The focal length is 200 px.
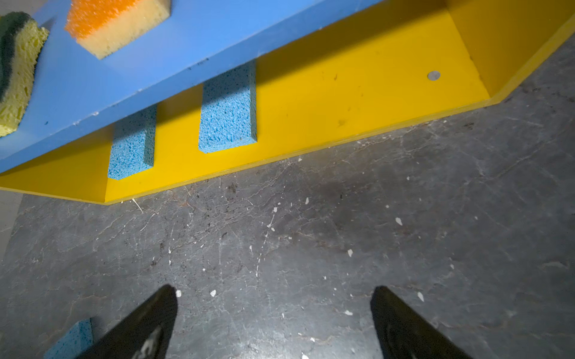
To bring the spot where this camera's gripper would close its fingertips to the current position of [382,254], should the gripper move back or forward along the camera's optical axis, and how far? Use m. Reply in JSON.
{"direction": "forward", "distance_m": 0.084}

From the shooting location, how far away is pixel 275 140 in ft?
0.763

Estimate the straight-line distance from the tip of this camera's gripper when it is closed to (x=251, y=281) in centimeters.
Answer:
13.3

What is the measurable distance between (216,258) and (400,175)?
212mm

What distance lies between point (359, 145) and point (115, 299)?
0.366 m

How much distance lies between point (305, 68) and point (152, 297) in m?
0.246

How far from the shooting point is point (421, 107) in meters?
0.186

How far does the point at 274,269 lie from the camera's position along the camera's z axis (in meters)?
0.209

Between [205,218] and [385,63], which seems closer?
[385,63]

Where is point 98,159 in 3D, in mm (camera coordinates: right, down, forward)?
(-279, -30, 314)

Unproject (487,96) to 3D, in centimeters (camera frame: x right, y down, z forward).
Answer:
(17.8, -6.6, 16.9)

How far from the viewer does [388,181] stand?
0.626 ft

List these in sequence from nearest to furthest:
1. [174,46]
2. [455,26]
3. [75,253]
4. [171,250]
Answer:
[174,46], [455,26], [171,250], [75,253]

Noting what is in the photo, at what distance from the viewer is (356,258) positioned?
185 mm

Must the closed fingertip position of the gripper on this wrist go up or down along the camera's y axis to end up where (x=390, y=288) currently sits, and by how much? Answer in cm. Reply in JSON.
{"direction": "down", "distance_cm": 3.5}

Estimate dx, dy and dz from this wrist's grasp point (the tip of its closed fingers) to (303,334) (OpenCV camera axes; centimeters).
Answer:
(2.4, 8.2, 9.1)

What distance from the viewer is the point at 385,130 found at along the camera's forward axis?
0.198m

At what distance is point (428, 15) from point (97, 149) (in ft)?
1.508

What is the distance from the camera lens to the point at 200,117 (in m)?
0.284

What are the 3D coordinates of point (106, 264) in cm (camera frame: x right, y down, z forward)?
(-25.4, 11.7, 30.0)

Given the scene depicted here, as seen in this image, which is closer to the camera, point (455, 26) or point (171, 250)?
point (455, 26)

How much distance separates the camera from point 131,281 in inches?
10.79

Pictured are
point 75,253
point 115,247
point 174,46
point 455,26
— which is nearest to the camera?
point 174,46

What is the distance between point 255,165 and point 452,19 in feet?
0.780

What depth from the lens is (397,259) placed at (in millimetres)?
174

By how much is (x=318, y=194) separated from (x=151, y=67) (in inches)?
6.65
